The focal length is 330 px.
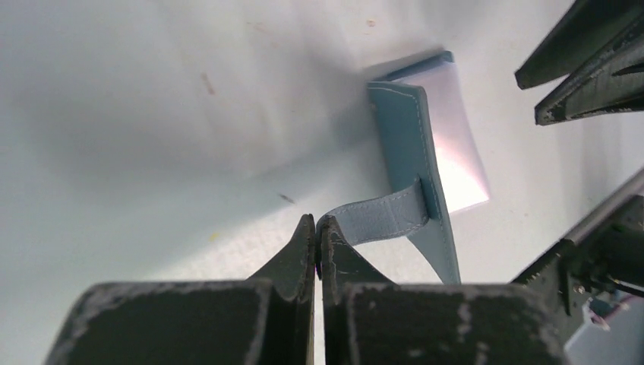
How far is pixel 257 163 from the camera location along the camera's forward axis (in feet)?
0.564

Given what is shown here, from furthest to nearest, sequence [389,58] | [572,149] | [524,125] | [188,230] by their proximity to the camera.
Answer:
[572,149] > [524,125] > [389,58] > [188,230]

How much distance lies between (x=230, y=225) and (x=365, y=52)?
0.128 m

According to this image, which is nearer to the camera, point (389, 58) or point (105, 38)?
point (105, 38)

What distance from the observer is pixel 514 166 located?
0.951 ft

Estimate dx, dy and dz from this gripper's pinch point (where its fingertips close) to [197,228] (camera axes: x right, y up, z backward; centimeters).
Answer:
(-6.1, -0.4, -1.2)

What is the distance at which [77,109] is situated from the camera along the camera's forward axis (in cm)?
13.2

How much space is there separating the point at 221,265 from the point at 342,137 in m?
0.099

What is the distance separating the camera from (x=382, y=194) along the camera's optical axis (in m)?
0.217

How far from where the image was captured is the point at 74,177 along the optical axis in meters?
0.134

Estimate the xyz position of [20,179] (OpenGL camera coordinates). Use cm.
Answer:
(-11.8, 0.2, -12.6)

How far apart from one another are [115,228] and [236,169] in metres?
0.060

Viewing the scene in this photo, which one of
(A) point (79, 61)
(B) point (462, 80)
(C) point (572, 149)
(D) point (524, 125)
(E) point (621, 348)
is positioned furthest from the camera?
(E) point (621, 348)

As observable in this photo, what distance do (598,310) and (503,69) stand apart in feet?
1.202

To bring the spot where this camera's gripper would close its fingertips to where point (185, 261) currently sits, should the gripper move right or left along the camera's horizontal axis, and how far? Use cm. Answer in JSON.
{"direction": "left", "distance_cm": 6.6}

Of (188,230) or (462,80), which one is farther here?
(462,80)

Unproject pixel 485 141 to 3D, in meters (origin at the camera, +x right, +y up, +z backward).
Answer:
(0.132, 0.034, -0.265)

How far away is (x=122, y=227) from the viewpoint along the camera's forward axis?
0.475ft

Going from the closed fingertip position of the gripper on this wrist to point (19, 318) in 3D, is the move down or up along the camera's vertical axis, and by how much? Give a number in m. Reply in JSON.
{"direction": "down", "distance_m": 0.037}

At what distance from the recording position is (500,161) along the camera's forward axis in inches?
10.98

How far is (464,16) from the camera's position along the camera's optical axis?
23.5cm

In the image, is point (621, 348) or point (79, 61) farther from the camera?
point (621, 348)

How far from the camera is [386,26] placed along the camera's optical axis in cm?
20.2

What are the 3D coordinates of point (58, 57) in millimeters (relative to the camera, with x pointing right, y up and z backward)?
(-104, 50, -127)

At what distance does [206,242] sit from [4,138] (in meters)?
0.088

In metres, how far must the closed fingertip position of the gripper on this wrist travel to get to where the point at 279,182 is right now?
0.042

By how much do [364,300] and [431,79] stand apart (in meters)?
0.212
